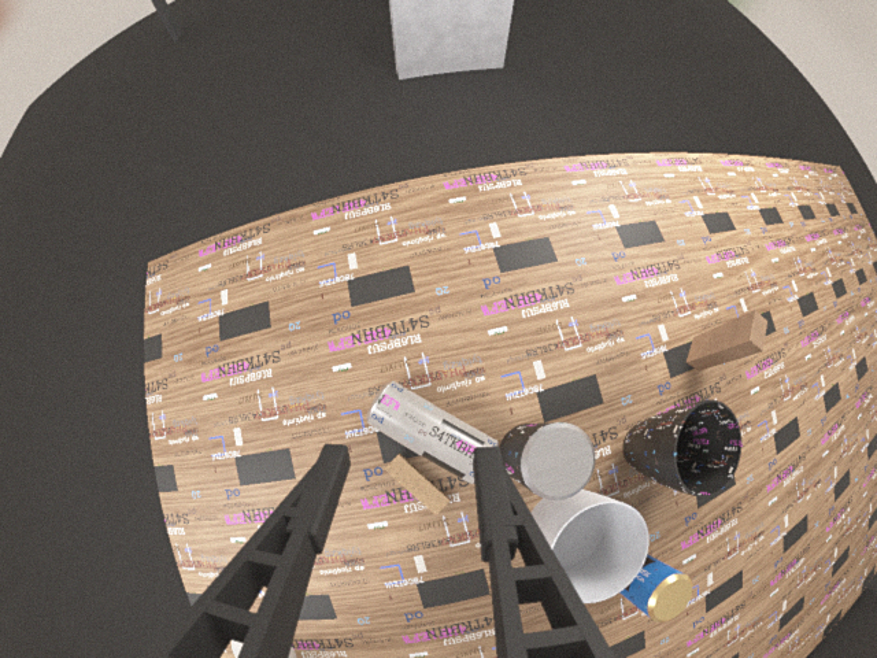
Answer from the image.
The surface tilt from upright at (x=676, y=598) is 90 degrees.
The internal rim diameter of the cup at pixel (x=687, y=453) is 0.088m.
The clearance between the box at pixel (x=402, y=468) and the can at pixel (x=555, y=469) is 0.067m.
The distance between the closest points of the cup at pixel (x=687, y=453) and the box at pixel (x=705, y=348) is 0.086m.
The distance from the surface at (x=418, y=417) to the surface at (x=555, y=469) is 0.142m.
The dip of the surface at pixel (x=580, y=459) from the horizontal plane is 0 degrees.
